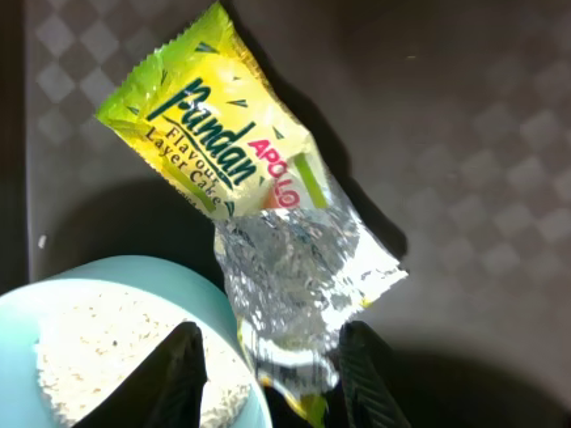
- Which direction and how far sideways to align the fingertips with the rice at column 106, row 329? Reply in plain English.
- It comes to 7 cm to the left.
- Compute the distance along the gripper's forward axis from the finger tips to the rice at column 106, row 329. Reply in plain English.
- Around 6 cm forward.
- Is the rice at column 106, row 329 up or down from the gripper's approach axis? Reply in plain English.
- Move the gripper down.
